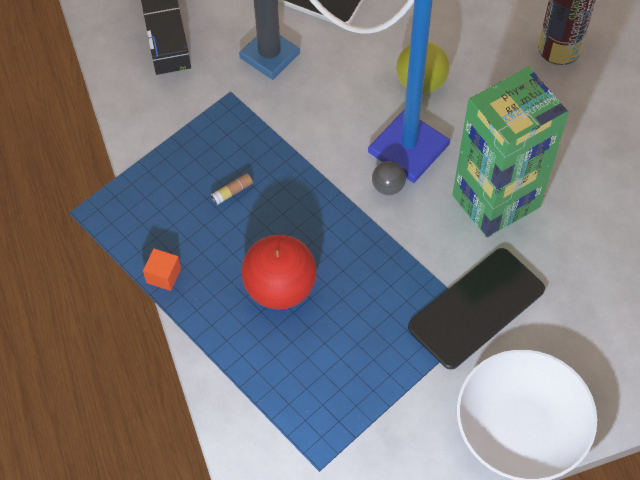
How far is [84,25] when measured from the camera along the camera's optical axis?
5.100 feet

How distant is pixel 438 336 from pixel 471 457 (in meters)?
0.138

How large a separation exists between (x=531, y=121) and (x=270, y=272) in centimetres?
31.5

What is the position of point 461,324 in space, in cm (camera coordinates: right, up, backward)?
(15.5, -9.3, -134.1)

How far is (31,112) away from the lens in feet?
8.561

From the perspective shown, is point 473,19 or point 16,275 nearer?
point 473,19

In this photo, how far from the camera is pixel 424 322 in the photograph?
134.2 centimetres

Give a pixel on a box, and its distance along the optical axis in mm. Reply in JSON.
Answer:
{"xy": [508, 150], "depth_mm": 1239}

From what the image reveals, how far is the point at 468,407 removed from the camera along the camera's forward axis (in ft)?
4.207

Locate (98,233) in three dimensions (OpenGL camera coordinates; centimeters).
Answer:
(-25.5, 0.7, -141.0)

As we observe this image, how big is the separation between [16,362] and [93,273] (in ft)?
0.756

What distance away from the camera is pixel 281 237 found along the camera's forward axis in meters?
1.327

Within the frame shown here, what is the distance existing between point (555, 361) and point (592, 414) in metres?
0.067

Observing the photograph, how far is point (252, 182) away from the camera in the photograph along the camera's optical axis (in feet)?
4.693

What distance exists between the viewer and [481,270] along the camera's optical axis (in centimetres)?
137.2

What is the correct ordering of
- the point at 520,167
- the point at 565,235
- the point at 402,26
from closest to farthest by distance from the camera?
the point at 520,167, the point at 565,235, the point at 402,26

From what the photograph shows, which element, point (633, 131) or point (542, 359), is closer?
point (542, 359)

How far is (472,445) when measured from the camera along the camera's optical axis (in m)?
1.255

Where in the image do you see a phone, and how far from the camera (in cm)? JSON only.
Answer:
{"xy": [476, 308], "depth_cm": 135.0}
